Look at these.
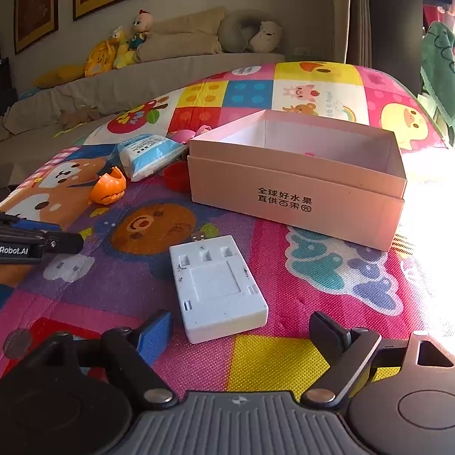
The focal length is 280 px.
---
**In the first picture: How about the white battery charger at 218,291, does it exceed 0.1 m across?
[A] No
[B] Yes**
[A] No

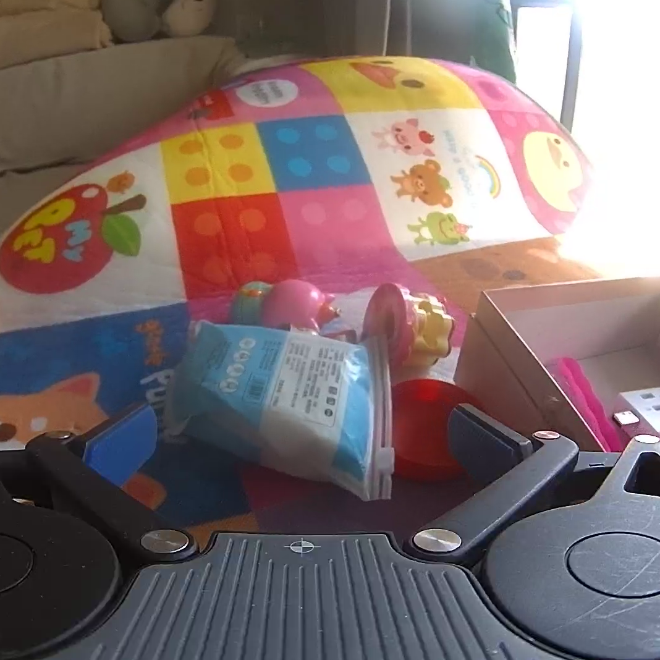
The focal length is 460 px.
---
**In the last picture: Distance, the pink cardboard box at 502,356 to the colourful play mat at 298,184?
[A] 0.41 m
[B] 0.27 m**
[B] 0.27 m

